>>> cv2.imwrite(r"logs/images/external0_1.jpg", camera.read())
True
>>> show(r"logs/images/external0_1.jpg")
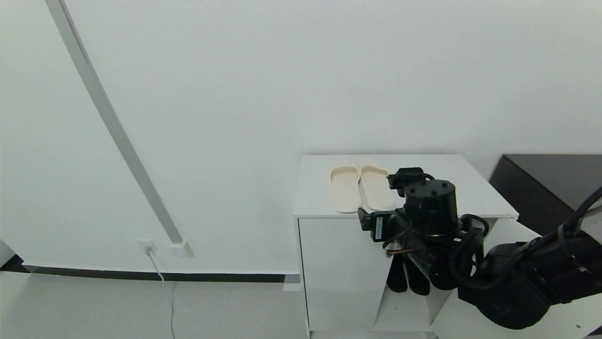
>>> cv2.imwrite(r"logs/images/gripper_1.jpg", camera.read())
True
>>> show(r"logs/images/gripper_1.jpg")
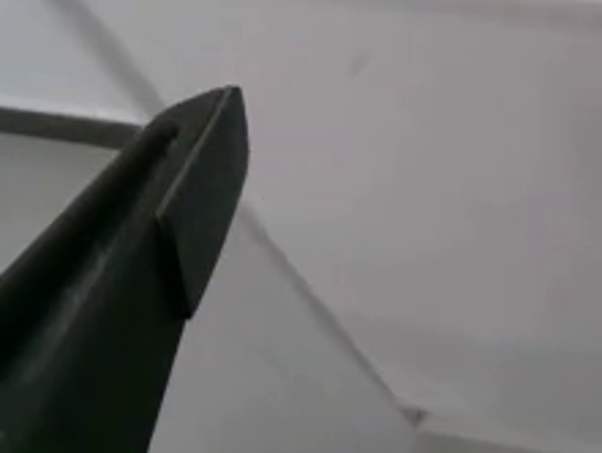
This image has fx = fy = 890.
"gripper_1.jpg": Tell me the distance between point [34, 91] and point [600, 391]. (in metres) 0.835m
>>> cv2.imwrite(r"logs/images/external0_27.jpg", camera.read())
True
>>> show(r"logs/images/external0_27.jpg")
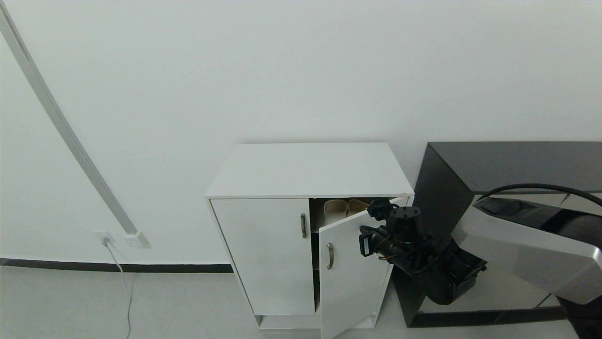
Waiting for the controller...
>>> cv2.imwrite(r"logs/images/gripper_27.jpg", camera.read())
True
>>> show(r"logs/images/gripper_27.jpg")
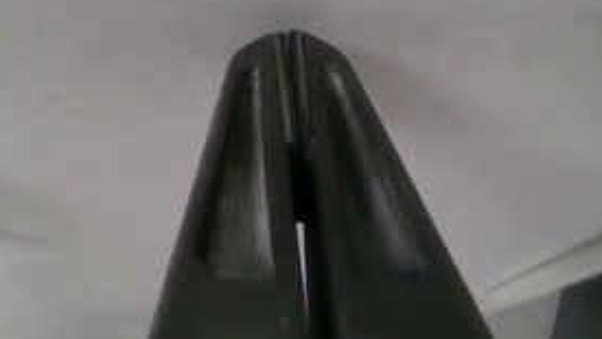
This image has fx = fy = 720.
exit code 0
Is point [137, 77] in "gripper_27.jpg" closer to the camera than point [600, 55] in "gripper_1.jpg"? yes
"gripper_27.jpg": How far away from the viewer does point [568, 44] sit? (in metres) 0.144m
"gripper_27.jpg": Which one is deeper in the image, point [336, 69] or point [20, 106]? point [20, 106]
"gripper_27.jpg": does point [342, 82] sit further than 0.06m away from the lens yes
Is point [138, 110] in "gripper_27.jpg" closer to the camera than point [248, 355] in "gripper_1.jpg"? yes
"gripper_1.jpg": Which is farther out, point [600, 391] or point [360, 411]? point [360, 411]
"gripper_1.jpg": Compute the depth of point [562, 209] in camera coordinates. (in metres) 0.372m
